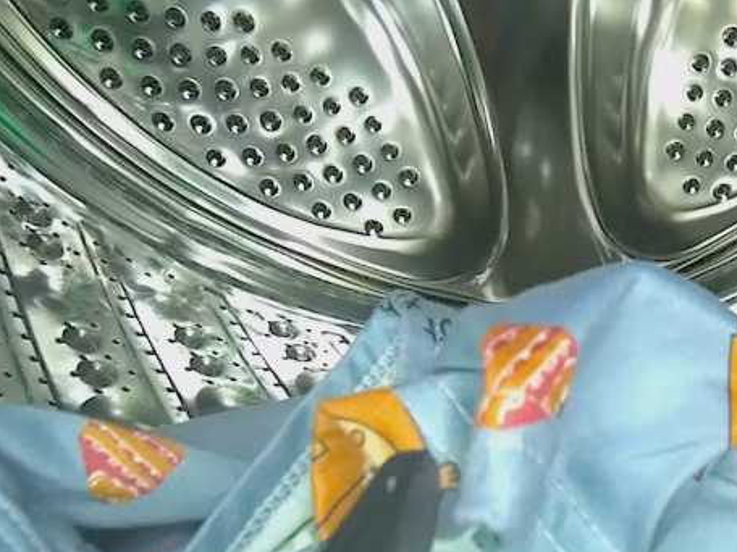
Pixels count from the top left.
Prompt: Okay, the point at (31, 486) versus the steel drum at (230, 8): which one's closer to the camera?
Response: the point at (31, 486)

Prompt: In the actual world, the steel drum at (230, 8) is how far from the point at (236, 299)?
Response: roughly 13.2 cm

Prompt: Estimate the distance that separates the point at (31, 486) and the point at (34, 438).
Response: roughly 0.9 cm

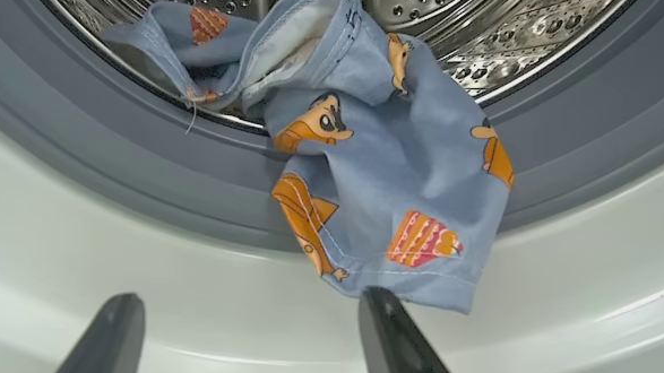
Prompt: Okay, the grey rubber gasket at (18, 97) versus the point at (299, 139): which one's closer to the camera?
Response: the grey rubber gasket at (18, 97)

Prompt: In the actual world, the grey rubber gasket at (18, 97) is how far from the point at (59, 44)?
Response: roughly 4.3 cm

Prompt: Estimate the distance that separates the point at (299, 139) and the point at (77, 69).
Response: roughly 9.0 cm

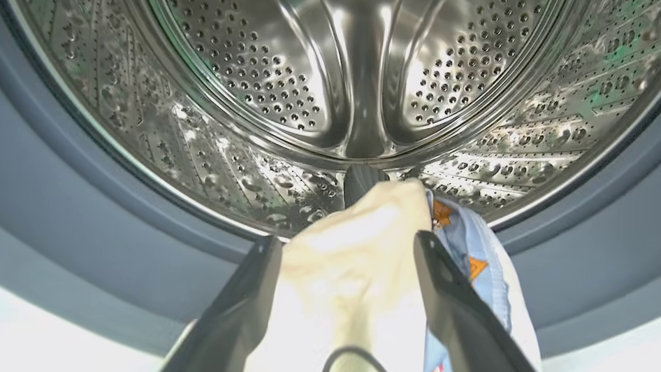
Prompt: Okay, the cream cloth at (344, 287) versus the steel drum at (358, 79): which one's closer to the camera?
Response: the cream cloth

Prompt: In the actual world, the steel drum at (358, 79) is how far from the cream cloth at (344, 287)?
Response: roughly 31.7 cm

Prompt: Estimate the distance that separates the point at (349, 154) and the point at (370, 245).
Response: roughly 31.3 cm

